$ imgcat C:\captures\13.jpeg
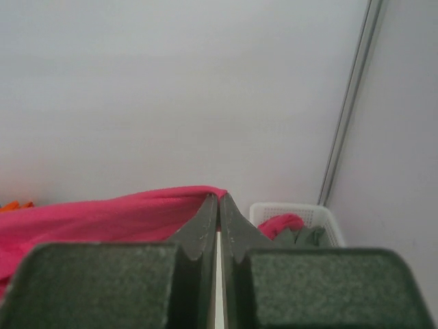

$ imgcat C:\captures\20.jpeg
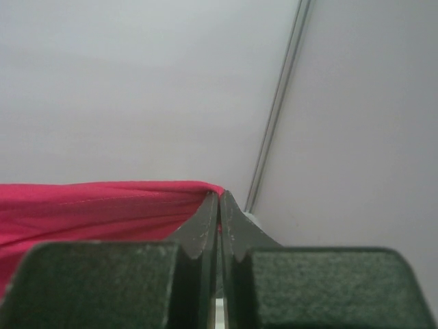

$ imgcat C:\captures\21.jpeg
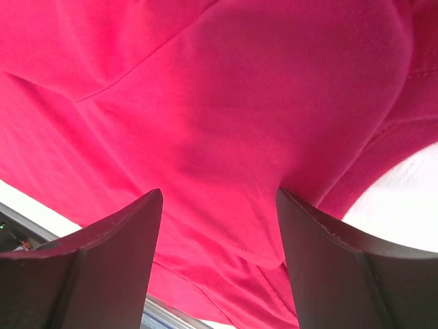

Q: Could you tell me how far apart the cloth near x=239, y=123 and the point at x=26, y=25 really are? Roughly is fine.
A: 16 cm
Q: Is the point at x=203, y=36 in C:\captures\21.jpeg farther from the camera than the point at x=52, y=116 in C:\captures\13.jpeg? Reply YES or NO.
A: NO
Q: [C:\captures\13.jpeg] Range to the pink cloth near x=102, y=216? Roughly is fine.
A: 16 cm
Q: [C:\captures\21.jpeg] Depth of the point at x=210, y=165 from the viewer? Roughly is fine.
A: 17 cm
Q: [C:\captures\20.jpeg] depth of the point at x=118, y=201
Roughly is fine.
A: 16 cm
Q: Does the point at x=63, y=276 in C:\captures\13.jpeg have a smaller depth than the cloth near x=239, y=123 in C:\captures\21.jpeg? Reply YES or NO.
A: YES
